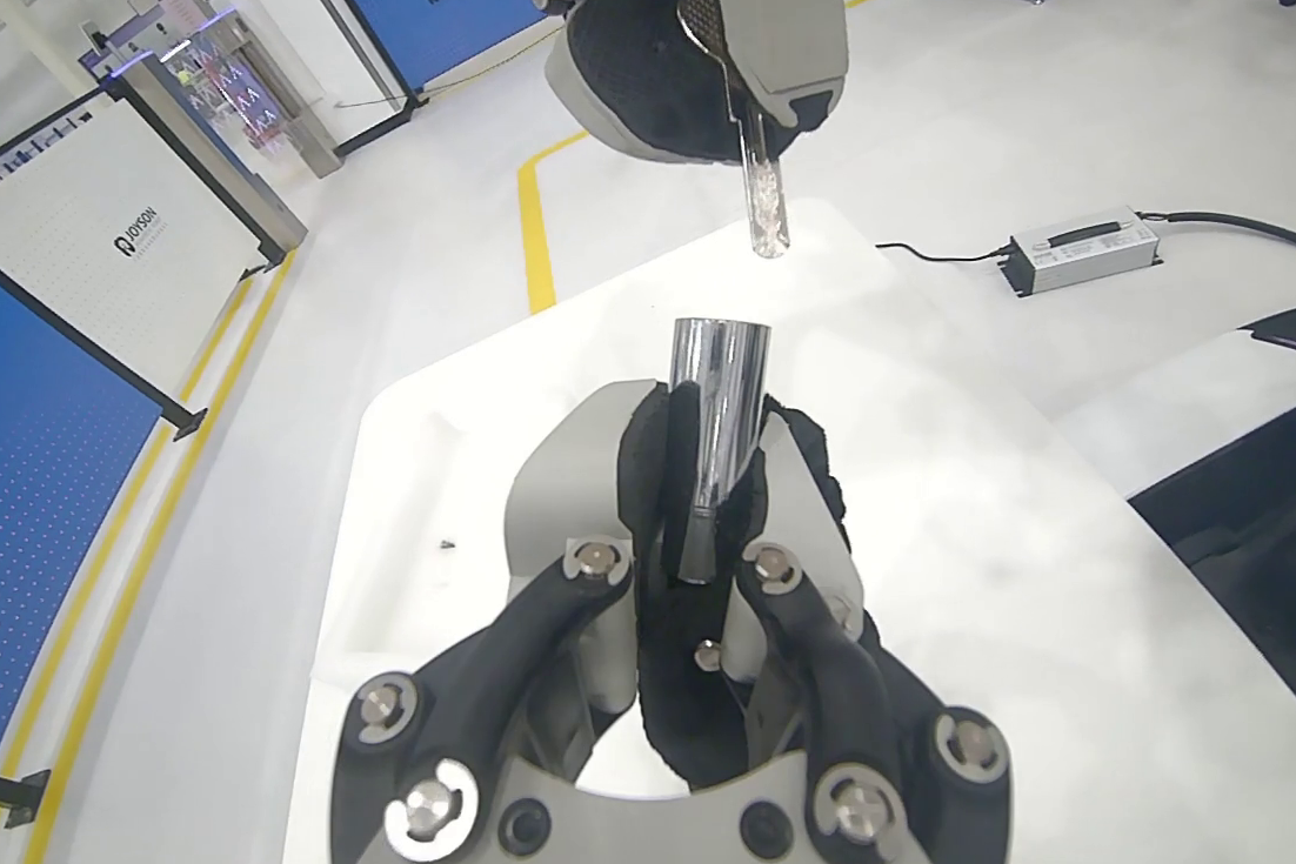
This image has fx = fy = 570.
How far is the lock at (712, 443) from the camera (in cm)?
10.6
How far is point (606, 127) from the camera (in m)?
0.111
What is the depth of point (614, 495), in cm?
9.0
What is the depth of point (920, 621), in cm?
32.2
